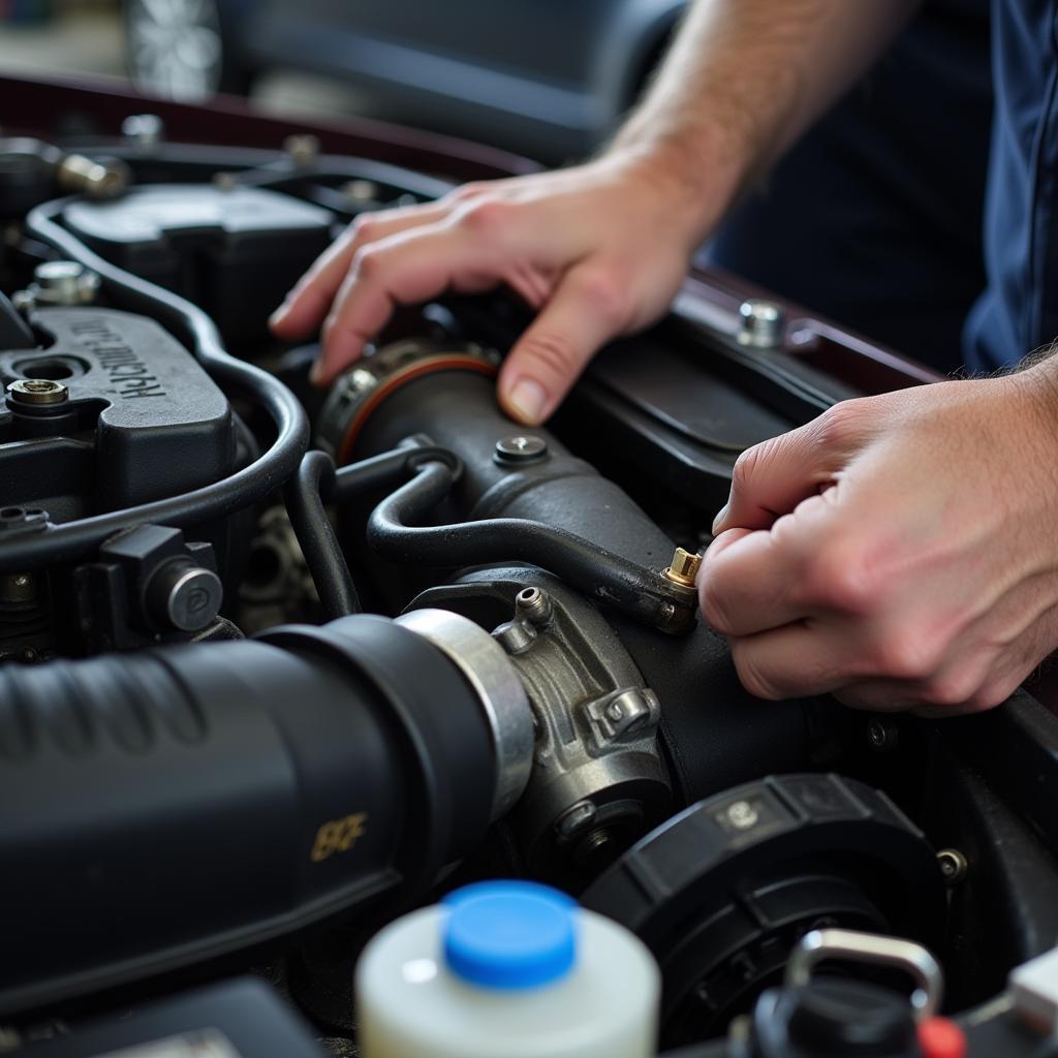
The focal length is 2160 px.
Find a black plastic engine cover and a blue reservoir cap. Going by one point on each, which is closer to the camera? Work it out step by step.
Black plastic engine cover: pixel (209, 246), depth ≈ 105.2 cm
Blue reservoir cap: pixel (510, 934), depth ≈ 56.2 cm
Depths: 56.2 < 105.2
Closer: blue reservoir cap
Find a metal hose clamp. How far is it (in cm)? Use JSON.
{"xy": [490, 694], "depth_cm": 68.5}
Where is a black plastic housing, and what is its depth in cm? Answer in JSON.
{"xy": [620, 527], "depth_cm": 80.4}
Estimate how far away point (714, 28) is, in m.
1.240
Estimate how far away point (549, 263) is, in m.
1.011
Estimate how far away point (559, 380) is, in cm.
95.1
